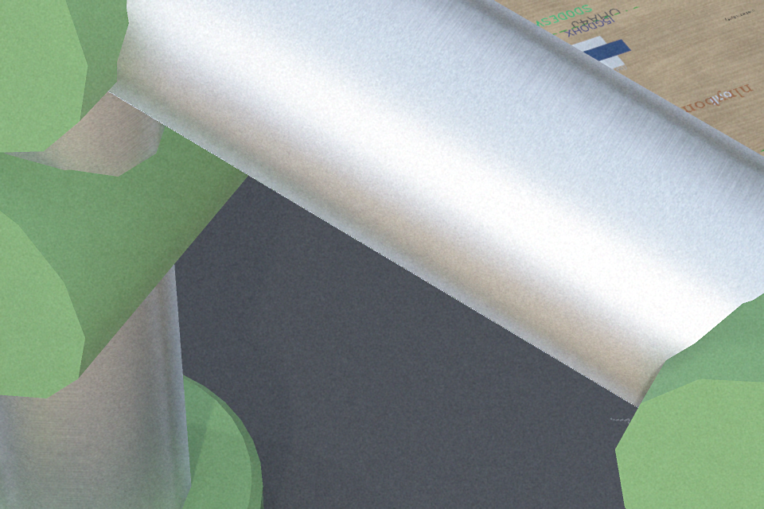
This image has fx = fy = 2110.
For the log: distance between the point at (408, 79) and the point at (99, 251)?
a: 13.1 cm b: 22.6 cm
a
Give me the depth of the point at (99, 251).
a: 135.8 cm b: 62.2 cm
b
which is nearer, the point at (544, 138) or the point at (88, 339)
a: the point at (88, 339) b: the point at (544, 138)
b
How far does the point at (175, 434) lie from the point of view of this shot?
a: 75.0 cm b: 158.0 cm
a
